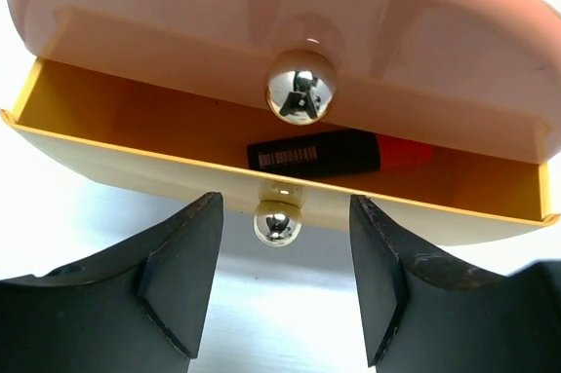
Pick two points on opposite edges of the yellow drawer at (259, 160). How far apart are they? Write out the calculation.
Physical size ≈ 21.4 cm
Edge pixels: (13, 109), (554, 222)
Size in pixels = √((554 - 13)² + (222 - 109)²) = 553 px
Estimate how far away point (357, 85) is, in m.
0.12
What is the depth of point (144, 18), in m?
0.11
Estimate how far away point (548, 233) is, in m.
0.33
